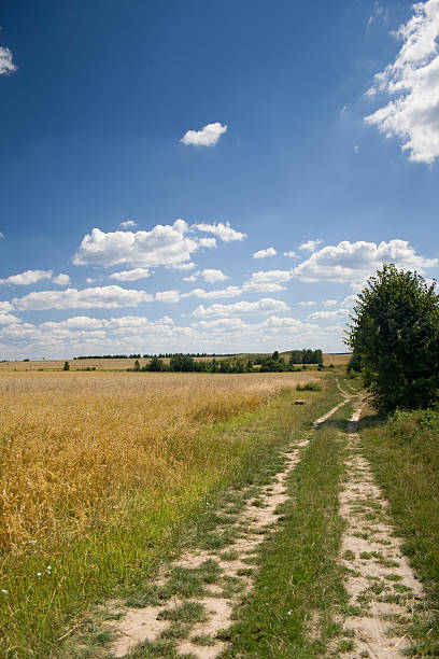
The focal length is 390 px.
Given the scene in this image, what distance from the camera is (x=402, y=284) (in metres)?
19.8

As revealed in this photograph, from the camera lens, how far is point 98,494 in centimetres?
707

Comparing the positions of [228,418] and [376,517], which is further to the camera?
[228,418]

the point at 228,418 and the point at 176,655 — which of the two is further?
the point at 228,418

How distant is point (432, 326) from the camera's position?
18312mm

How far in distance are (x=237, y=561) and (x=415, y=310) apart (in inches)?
670

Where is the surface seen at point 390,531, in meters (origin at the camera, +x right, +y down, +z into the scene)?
(2.70, 3.19, 6.20)

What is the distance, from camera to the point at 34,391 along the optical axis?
24.9 metres

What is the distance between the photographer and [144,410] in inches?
554

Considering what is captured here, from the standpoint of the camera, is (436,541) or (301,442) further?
(301,442)

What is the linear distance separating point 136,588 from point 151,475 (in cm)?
373

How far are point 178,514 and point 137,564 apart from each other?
182 centimetres

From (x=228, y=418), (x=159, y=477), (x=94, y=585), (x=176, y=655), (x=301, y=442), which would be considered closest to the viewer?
(x=176, y=655)

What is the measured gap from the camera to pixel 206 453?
10.7 meters

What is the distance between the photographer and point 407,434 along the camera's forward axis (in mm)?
12648

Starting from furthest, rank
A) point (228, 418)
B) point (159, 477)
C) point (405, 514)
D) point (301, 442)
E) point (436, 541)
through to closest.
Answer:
point (228, 418), point (301, 442), point (159, 477), point (405, 514), point (436, 541)

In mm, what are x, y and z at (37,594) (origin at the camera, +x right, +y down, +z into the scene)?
(-1988, 2892, 4270)

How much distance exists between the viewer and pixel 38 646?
358cm

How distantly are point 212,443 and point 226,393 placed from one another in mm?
9769

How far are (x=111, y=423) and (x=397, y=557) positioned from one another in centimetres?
774

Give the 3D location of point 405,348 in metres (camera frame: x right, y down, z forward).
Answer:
(8.78, 0.89, 18.53)

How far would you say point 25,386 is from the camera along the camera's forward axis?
27922mm

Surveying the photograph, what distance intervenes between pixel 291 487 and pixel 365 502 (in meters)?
1.64
